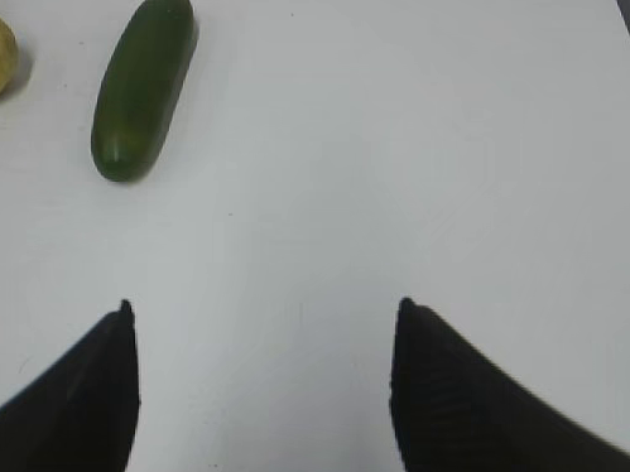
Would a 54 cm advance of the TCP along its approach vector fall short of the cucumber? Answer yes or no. no
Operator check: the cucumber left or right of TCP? left
